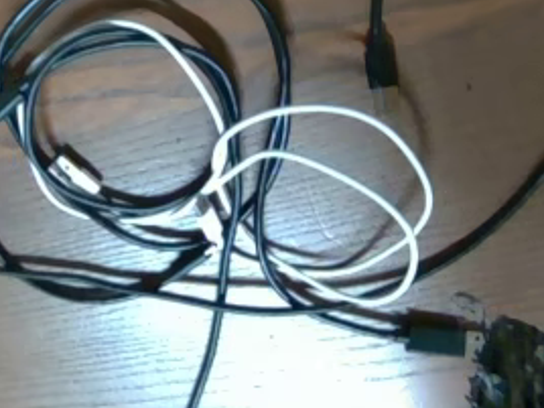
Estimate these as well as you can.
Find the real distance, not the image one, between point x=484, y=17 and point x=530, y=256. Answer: 4.6 inches
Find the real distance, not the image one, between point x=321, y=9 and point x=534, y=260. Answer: 6.2 inches
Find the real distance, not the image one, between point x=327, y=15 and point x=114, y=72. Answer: 4.0 inches
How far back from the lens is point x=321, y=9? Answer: 11.8 inches
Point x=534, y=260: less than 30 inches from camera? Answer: yes
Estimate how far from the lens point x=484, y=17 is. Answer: 12.0 inches
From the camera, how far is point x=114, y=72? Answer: 12.1 inches
